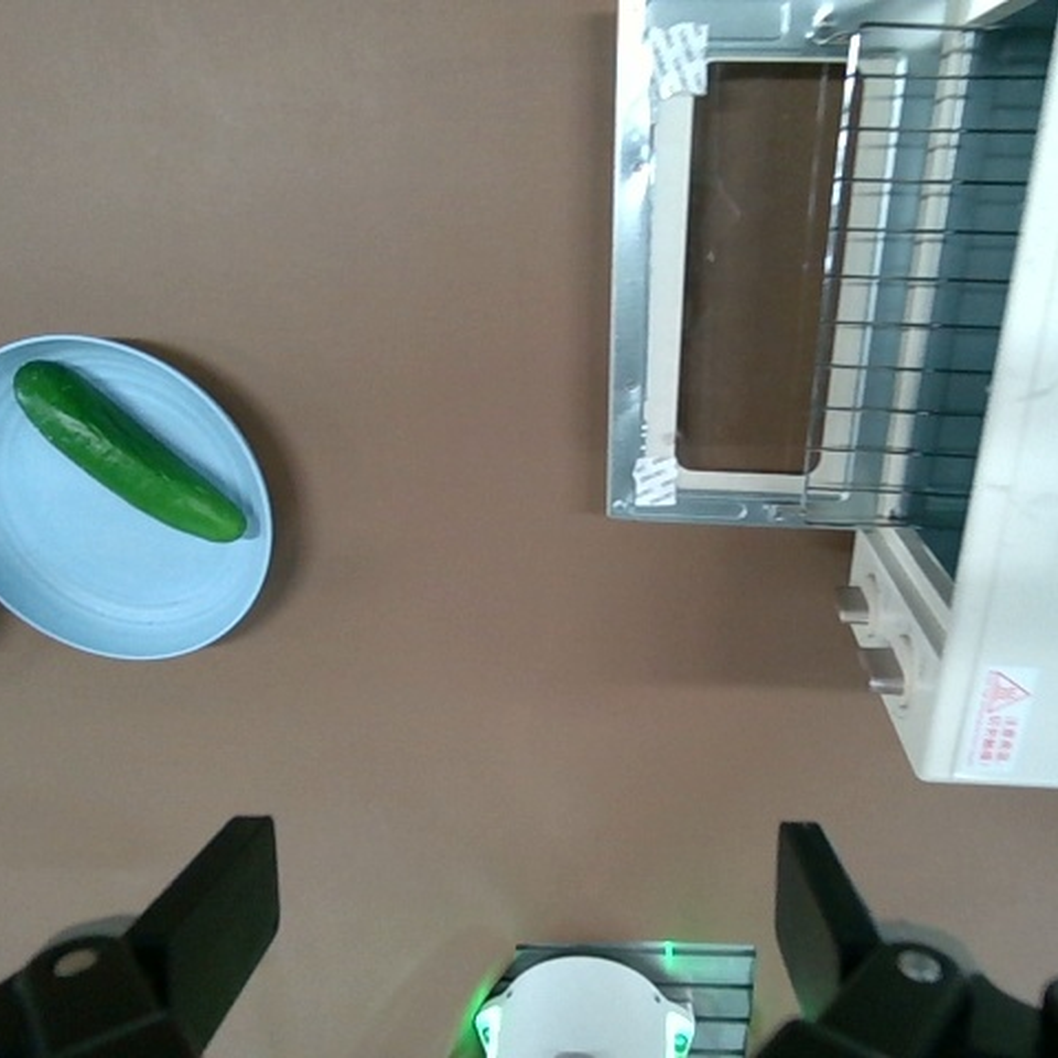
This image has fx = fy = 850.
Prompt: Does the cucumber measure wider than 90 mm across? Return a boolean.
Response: False

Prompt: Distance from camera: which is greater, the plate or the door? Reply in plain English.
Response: Looks like the plate.

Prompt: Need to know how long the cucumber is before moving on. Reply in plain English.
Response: Somewhere around 158 mm.

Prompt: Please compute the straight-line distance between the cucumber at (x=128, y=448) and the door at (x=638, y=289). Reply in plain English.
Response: Close to 328 mm.

